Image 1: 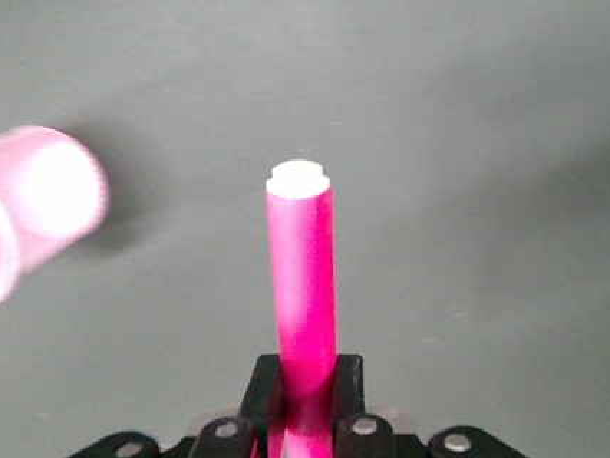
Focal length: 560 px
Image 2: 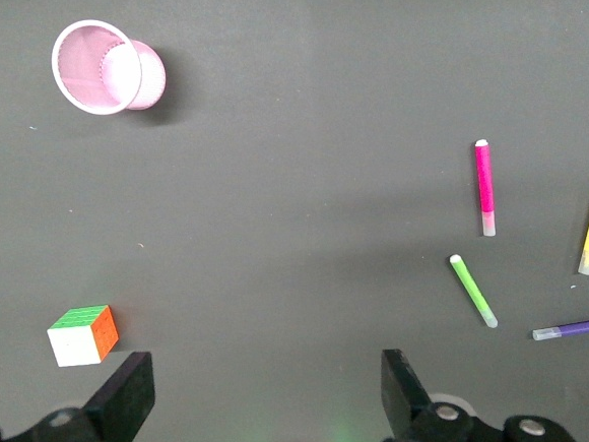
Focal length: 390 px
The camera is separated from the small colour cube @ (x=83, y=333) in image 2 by 53.2 cm.
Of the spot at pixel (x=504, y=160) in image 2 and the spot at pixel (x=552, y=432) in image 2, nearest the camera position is the spot at pixel (x=552, y=432) in image 2.
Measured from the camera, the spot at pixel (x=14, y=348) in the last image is 60.5 cm away.
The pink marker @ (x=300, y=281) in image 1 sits 13.5 cm from the camera.
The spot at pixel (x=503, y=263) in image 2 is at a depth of 56.3 cm.
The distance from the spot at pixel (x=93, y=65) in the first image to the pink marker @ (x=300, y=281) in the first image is 28.8 cm.
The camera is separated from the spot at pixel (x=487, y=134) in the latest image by 51.4 cm.
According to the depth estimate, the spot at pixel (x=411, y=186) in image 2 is 53.3 cm from the camera.
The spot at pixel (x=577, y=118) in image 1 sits 31.0 cm from the camera.
